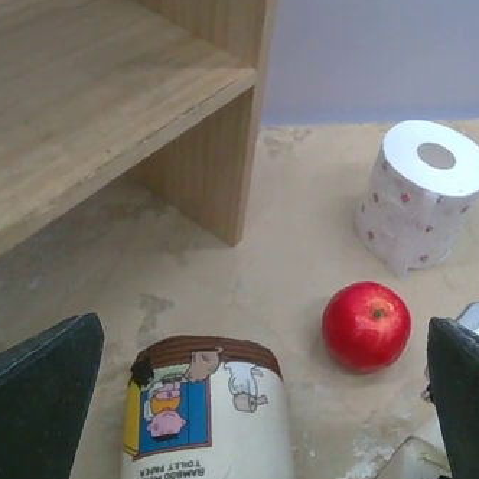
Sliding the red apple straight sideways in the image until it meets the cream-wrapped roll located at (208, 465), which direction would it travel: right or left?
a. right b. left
b
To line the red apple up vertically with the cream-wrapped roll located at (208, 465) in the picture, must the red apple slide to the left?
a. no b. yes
b
